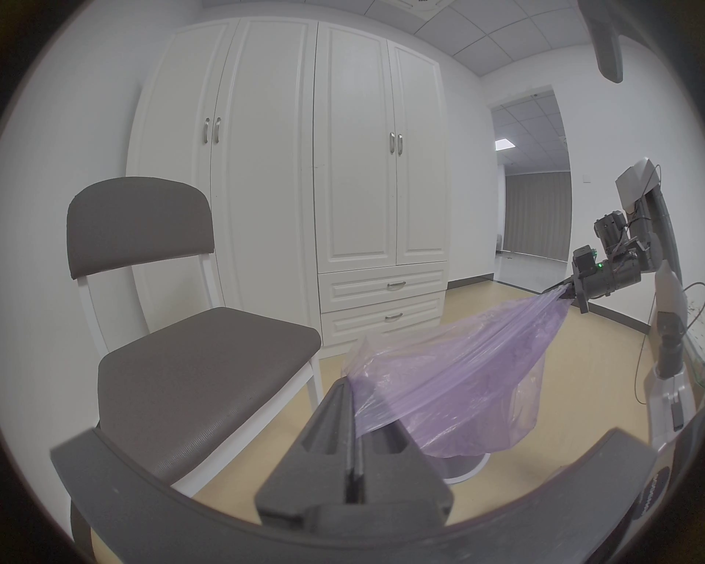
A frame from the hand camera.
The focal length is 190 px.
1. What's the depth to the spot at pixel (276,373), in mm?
Approx. 242 mm
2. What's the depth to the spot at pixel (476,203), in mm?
Approx. 1827 mm
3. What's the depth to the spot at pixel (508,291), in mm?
Approx. 1810 mm
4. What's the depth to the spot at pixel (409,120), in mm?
Approx. 765 mm
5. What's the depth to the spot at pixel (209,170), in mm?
Approx. 536 mm
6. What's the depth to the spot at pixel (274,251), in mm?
Approx. 710 mm
